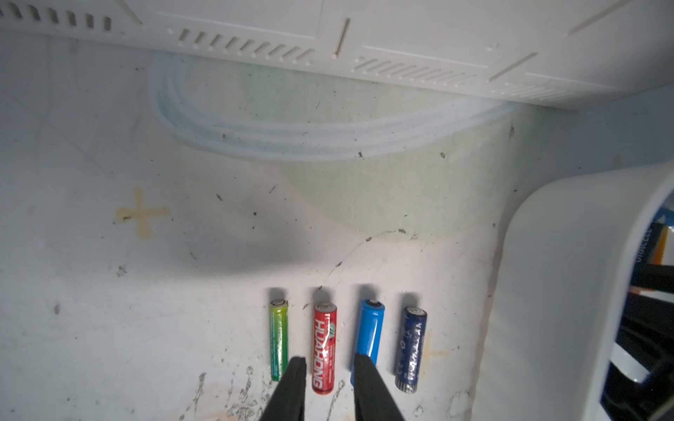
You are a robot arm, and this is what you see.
Q1. In the wrist camera's image, what's the vertical gap between the blue battery at (408, 366) and the gripper's pointing direction? No need to be exact. Spell it out.
A1. Down five centimetres

Q2. How far apart sideways are the gripper tips and the green battery at (279, 304), and in what direction? No need to be exact. Spell it out.
A2. Left three centimetres

Q3. left or right for the blue battery at (408, 366)
A3. Right

Q4. how far is the hand from the red battery at (324, 309) at the finger tips
No need to be exact. Spell it out.
A4. Four centimetres

